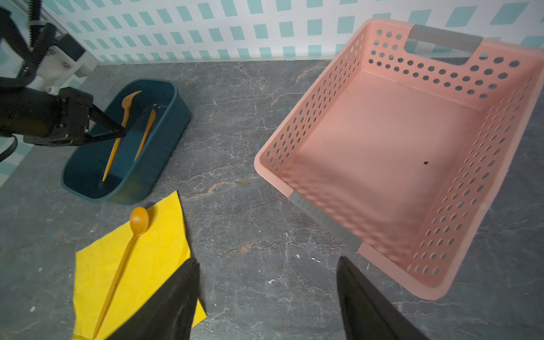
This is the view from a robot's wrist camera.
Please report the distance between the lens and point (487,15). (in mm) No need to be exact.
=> That's 306 mm.
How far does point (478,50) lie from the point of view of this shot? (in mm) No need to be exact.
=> Depth: 240 mm.
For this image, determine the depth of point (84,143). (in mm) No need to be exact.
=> I'd say 277 mm.
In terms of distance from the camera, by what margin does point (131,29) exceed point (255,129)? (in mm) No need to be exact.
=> It's 163 mm farther away.
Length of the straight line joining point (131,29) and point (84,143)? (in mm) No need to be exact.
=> I'd say 421 mm.
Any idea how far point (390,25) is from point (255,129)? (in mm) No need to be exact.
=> Best guess: 258 mm.
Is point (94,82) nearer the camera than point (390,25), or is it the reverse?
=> That's point (390,25).
